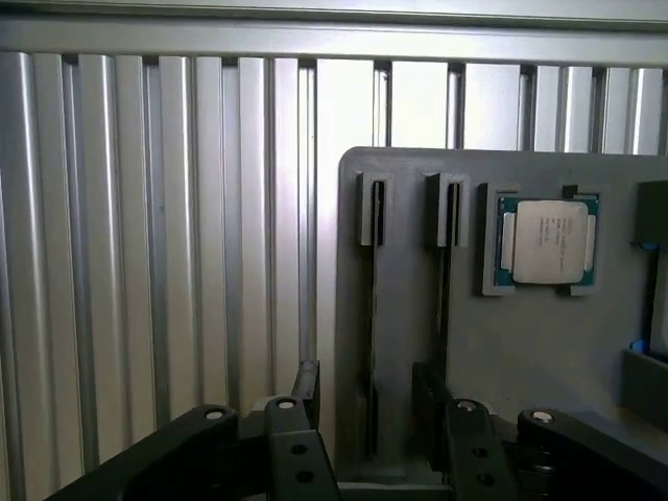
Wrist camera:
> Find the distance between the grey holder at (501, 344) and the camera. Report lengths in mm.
223 mm.
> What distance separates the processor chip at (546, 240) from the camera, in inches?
8.1 in.
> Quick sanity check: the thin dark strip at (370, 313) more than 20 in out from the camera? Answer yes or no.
No.
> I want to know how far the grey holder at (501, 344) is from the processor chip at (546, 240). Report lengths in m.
0.061 m.
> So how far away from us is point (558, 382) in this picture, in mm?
228 mm.
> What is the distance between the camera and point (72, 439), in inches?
8.8 in.
